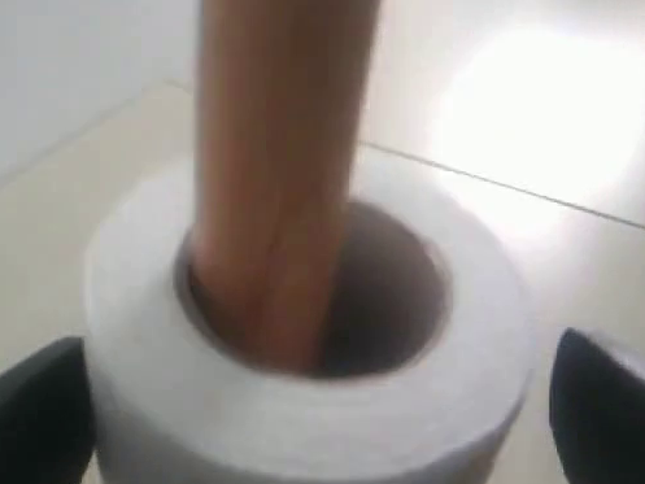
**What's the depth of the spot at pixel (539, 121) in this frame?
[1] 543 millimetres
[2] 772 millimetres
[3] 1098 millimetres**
[2]

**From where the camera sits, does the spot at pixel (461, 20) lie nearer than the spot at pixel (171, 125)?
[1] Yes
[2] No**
[2]

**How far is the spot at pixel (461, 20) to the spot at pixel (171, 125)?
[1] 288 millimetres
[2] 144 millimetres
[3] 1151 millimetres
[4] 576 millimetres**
[4]

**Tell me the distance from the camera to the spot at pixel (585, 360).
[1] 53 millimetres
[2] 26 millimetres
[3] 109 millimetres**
[3]

